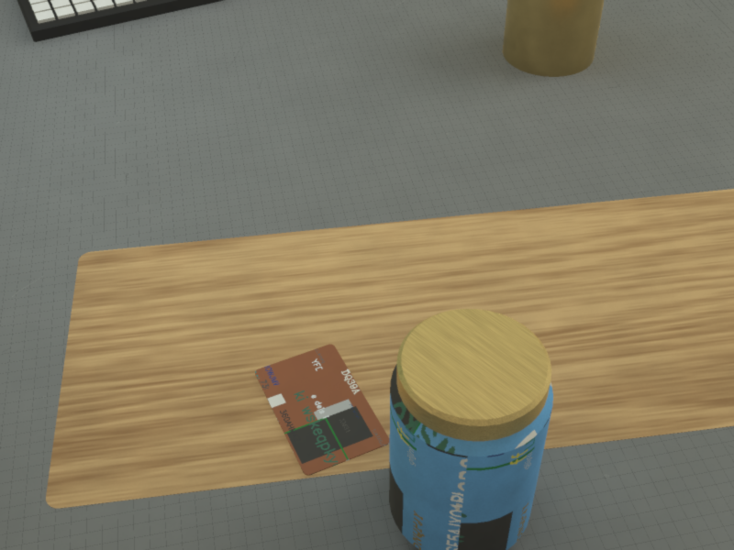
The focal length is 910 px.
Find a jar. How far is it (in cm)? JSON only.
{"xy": [467, 430], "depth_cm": 39.6}
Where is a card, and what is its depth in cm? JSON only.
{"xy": [321, 409], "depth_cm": 54.7}
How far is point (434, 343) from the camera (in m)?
0.425
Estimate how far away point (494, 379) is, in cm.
40.9
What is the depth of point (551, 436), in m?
0.532
